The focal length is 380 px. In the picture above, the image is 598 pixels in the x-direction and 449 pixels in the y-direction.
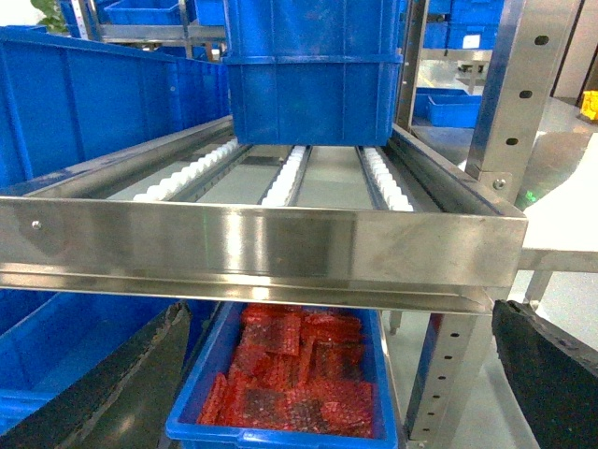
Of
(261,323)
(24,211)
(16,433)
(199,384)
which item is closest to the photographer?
(16,433)

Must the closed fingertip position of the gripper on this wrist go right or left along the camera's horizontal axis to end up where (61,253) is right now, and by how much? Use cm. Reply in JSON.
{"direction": "left", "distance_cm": 23.8}

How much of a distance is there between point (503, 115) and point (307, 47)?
437 mm

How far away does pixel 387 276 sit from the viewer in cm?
34.4

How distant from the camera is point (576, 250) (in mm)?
519

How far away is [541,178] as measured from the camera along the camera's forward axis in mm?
741

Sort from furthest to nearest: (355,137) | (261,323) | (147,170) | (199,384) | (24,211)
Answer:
1. (261,323)
2. (355,137)
3. (199,384)
4. (147,170)
5. (24,211)

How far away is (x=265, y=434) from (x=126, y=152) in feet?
1.520

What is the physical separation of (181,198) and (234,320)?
1.516 feet

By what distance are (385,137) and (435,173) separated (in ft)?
0.923

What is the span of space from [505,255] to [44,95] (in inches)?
20.85

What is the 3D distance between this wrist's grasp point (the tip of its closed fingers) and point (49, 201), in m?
0.334

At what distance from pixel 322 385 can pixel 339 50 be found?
2.118 feet

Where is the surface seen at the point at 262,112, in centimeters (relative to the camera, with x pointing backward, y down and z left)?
(-77.0, -24.8, 8.6)

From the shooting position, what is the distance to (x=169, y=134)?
0.801 metres

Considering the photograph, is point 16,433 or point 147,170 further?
point 147,170

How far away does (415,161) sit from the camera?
599 millimetres

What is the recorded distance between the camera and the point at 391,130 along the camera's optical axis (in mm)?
831

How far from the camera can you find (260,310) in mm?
948

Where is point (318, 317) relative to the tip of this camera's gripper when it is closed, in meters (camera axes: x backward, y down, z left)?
(-0.813, 0.182, -0.026)

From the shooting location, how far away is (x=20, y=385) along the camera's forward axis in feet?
2.616

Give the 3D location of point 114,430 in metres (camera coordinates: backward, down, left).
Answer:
(-0.068, 0.036, 0.034)

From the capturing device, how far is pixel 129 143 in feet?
2.121

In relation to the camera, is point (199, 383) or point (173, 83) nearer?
point (199, 383)

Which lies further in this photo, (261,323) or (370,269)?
(261,323)

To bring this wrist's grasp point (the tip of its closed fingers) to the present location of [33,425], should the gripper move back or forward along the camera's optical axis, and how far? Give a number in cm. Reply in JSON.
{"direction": "back", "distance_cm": 4.0}

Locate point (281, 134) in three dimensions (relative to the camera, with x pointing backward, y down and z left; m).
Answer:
(-0.783, -0.207, 0.046)
